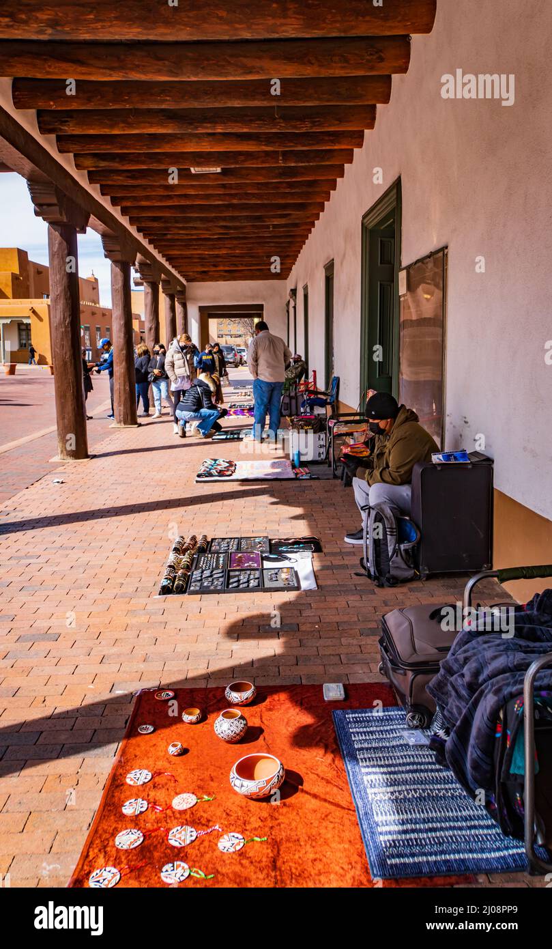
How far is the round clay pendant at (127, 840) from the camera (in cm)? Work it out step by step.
Edges: (114, 839), (144, 839)
Real size ≈ 10.1 cm
Size in pixels = 144 − 114 = 30 px
Focal length ≈ 700 px
Distance = focal length × real size / size in pixels = 700 × 10.1 / 30 = 235.7 cm
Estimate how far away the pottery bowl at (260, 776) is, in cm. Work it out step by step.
Edges: (229, 776), (284, 776)
Real size ≈ 21.0 cm
Size in pixels = 284 − 229 = 55 px
Distance = focal length × real size / size in pixels = 700 × 21.0 / 55 = 267.3 cm
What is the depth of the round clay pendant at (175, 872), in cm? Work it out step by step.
Edges: (160, 873), (190, 873)
Real size ≈ 9.6 cm
Size in pixels = 190 − 160 = 30 px
Distance = focal length × real size / size in pixels = 700 × 9.6 / 30 = 224.0 cm
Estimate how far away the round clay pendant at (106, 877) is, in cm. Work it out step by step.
Edges: (89, 877), (120, 877)
Real size ≈ 10.1 cm
Size in pixels = 120 − 89 = 31 px
Distance = focal length × real size / size in pixels = 700 × 10.1 / 31 = 228.1 cm
